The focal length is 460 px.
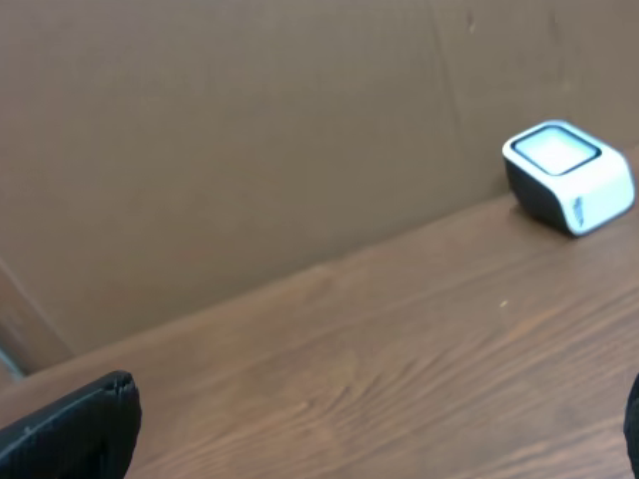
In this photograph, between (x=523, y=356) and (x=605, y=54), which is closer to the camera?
(x=523, y=356)

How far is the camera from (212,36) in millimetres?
554

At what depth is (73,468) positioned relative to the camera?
70 millimetres

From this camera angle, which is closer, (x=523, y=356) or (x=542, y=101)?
(x=523, y=356)

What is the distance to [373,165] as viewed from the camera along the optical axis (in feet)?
2.007

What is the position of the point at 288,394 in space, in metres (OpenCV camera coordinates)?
(-0.028, 0.145, 0.440)

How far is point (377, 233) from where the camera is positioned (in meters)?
0.651

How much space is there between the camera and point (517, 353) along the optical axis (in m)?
0.362

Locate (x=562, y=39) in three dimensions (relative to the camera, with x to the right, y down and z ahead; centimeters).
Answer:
(30.1, -24.9, 53.6)

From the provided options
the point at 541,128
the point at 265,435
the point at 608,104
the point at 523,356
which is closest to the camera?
the point at 523,356

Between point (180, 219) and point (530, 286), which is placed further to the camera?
point (180, 219)

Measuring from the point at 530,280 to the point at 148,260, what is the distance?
508 mm

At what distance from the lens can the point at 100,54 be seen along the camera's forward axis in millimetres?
568

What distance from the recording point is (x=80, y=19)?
553 millimetres

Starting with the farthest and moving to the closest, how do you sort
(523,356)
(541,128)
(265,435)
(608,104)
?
(608,104) → (541,128) → (265,435) → (523,356)

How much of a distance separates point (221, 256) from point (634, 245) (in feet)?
1.680

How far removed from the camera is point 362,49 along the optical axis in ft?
1.813

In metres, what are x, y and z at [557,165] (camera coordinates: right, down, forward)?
(0.255, -0.079, 0.468)

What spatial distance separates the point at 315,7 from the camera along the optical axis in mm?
536

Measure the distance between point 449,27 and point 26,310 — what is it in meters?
0.704

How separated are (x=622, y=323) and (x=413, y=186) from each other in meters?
0.333

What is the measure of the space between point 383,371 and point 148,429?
343mm

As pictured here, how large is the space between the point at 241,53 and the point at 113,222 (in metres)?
0.288
